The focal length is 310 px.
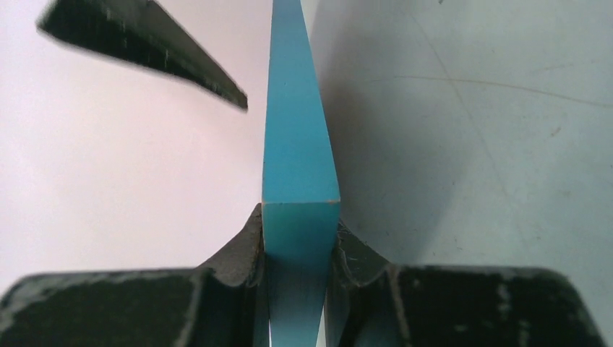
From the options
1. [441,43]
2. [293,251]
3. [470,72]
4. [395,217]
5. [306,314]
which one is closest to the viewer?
[293,251]

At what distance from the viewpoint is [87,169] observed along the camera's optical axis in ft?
2.095

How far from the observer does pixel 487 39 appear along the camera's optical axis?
0.730 feet

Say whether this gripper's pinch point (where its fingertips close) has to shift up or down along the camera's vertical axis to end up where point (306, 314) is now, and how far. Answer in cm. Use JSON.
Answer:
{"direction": "down", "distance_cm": 3.4}

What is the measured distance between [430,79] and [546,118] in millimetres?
108

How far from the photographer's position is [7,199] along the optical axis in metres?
0.613

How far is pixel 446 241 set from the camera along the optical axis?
24.2 cm

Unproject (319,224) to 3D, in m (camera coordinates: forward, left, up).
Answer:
(0.087, -0.003, -0.014)

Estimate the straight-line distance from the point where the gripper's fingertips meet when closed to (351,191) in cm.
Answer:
23.4

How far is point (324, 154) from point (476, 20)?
214 mm

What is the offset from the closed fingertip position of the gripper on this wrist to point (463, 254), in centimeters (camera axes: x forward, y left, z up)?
(7.8, -11.6, -4.1)

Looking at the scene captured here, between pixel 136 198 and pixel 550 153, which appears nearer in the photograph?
pixel 550 153

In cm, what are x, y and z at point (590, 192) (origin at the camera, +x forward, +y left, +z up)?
(15.9, -14.6, -0.9)

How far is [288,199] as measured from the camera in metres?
0.081

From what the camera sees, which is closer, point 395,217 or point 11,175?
point 395,217

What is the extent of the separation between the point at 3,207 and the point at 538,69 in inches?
34.37

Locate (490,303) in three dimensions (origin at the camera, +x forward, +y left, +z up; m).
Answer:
(0.032, -0.019, -0.013)

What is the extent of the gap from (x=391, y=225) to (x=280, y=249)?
23.1 centimetres

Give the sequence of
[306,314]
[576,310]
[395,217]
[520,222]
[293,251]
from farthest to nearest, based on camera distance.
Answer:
1. [395,217]
2. [520,222]
3. [306,314]
4. [293,251]
5. [576,310]

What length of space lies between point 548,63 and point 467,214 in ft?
0.355

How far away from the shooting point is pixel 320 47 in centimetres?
50.6

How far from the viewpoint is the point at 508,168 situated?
0.658ft

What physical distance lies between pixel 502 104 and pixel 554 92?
0.103 feet

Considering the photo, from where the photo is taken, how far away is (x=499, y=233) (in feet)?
0.664

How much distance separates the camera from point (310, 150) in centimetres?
9.7

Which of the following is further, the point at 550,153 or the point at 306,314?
the point at 550,153

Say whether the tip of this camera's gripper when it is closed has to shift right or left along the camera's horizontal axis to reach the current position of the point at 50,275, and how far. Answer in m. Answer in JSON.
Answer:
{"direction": "left", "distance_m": 0.027}
